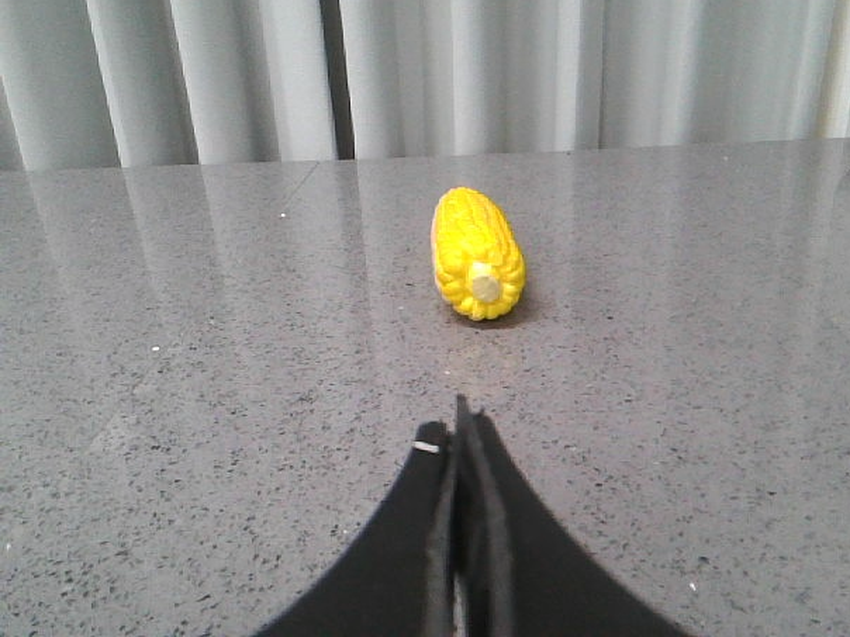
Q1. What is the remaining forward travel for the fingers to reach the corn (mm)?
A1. Around 244 millimeters forward.

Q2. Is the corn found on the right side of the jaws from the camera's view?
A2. yep

